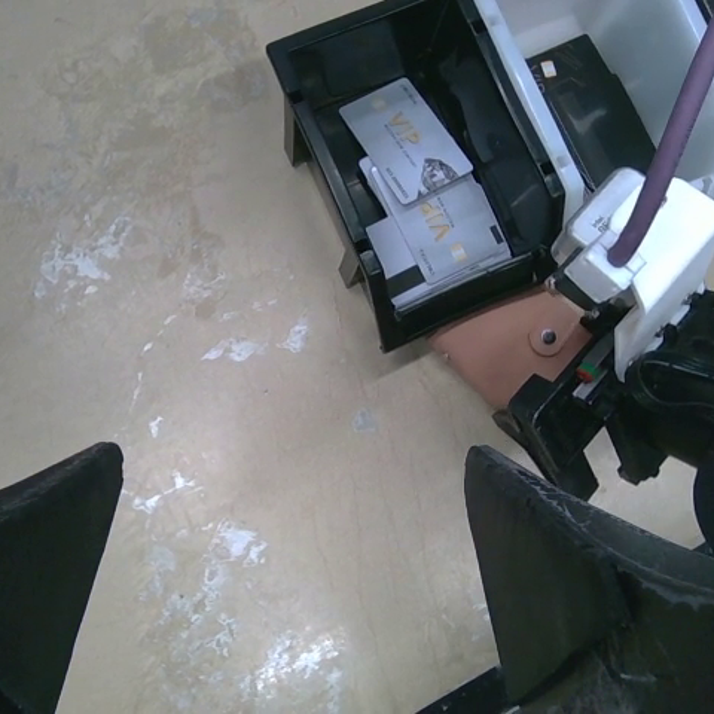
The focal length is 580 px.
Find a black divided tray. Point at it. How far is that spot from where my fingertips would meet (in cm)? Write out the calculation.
Where the fingertips would meet: pixel (293, 459), depth ≈ 14.8 cm
Black divided tray: pixel (432, 43), depth ≈ 36.6 cm
Ahead = object depth - fingertip depth = 36.6 - 14.8 = 21.8 cm
Right of the fingertips ≈ 7.6 cm
Down from the fingertips ≈ -22.8 cm
Distance = √(ahead² + right² + down²) = √(21.8² + 7.6² + (-22.8)²) = 32.4 cm
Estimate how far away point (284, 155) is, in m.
0.39
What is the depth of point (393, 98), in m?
0.39
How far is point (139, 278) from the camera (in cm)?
37.9
